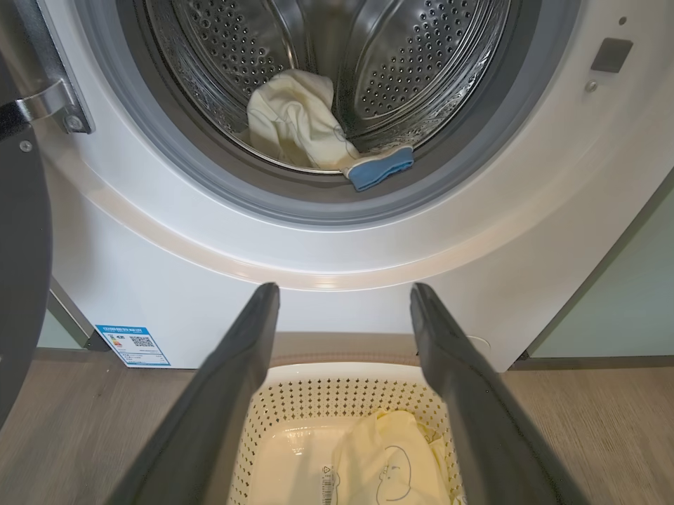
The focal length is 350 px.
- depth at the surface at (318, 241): 364 mm
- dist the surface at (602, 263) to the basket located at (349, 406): 370 mm
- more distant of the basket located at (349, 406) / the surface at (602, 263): The basket located at (349, 406)
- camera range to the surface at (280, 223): 348 mm
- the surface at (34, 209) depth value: 245 mm
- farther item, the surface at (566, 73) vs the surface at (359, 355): The surface at (359, 355)
